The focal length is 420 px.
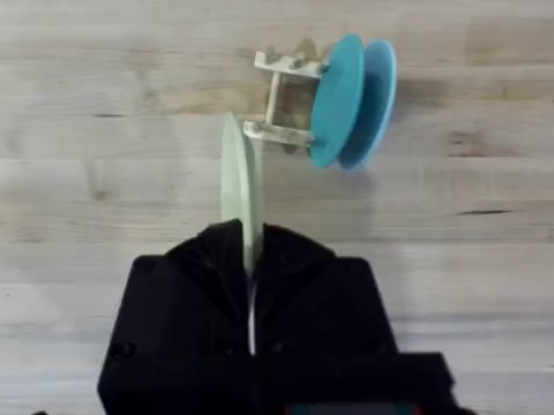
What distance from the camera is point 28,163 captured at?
431 mm

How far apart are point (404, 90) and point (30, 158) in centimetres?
39.6

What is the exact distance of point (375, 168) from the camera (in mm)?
449

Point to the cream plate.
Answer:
[239, 190]

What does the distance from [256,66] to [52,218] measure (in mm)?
270

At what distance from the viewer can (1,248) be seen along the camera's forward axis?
1.453 feet

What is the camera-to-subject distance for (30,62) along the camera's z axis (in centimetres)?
41.6

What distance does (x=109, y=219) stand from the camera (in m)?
0.444

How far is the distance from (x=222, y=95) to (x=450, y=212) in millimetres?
269

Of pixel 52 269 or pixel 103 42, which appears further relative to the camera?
pixel 52 269

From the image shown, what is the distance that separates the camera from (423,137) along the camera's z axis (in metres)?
0.446

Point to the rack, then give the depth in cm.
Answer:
(278, 97), 43.2 cm

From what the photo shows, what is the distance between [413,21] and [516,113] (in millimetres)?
141

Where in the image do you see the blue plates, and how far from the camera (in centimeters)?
(347,99), 33.2 centimeters

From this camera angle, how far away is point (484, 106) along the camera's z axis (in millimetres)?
444

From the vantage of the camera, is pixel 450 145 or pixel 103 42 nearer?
pixel 103 42

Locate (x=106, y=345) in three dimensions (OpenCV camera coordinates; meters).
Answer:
(-0.192, 0.155, 0.464)

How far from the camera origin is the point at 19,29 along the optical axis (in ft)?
1.347

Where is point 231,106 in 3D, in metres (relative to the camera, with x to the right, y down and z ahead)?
(-0.047, -0.104, 0.432)
